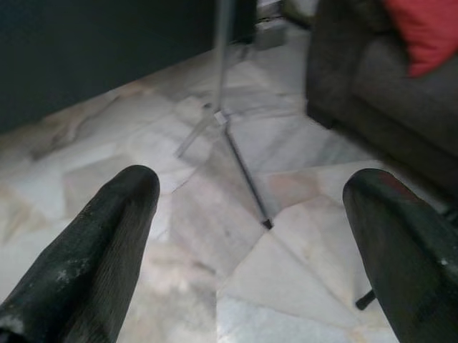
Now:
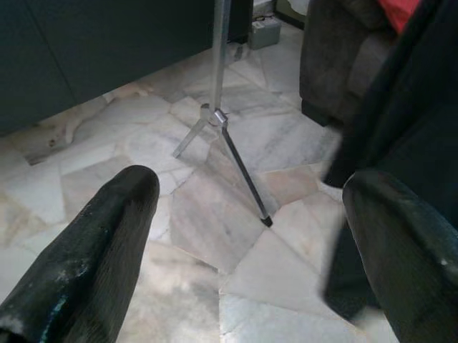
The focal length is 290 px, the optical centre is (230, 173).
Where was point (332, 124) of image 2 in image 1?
[336, 127]
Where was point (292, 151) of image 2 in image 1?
[295, 154]
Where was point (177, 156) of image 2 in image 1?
[178, 156]
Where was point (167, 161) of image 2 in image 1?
[169, 160]
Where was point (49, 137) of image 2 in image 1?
[52, 134]
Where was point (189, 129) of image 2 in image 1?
[191, 129]
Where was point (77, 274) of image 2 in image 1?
on the gripper
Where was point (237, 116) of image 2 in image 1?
[241, 117]
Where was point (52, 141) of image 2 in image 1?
[55, 138]
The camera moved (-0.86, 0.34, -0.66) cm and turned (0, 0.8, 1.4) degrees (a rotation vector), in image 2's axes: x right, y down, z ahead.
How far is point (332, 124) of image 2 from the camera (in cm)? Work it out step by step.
In image 1: (336, 127)
Lens distortion: small
With the camera's turn undone = (336, 127) rotated by (0, -0.8, -1.4) degrees = (330, 125)
Parallax in x = 330 - 332 = -2 px, too small to triangulate
Depth by eye ≈ 107.3 cm
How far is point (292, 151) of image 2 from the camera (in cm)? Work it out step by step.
In image 1: (295, 154)
Lens distortion: small
With the camera's turn undone = (295, 154) rotated by (0, -0.8, -1.4) degrees = (290, 153)
Parallax in x = 290 - 292 = -2 px, too small to triangulate
Depth by eye ≈ 101.0 cm
